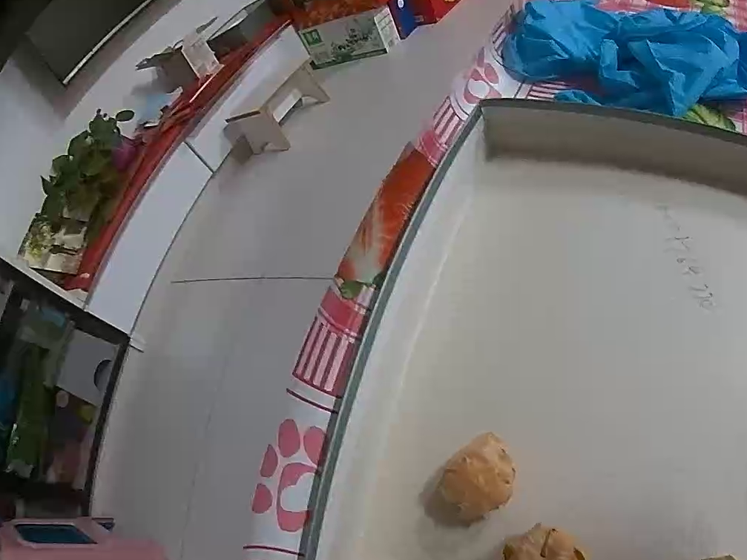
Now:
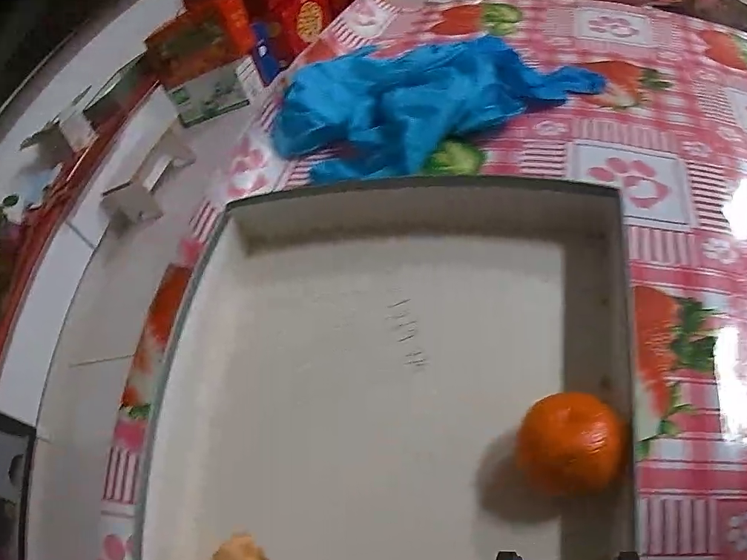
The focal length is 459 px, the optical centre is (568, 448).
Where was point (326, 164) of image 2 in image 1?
[571, 93]
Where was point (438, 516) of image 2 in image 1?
[717, 451]
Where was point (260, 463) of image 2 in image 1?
[511, 368]
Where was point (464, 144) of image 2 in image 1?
[710, 109]
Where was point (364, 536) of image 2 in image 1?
[637, 461]
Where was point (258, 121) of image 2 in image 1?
[491, 38]
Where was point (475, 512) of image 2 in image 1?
out of view
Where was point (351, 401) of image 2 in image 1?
[630, 321]
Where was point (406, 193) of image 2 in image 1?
[684, 136]
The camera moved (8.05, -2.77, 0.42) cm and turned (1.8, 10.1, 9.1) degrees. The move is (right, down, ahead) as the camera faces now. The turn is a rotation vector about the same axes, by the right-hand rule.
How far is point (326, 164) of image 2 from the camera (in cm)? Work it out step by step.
Match in image 1: (571, 93)
Lens distortion: too large to triangulate
Depth by eye ≈ 21.3 cm
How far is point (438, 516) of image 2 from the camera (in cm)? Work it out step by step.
Match in image 1: (717, 451)
Lens distortion: small
Without the rotation = (717, 451) rotated by (-1.8, -10.1, -9.1) degrees = (632, 449)
Parallax in x = 632 − 438 = 194 px
Pixels from centre = 632 − 568 = 64 px
Depth = (focal length × move right − pixels from centre × move ahead) ÷ parallax = (459 × 8.05 − 64 × 0.42) ÷ 194 = (3694.95 − 26.88) ÷ 194 = 3668.07 ÷ 194 = 18.9 cm
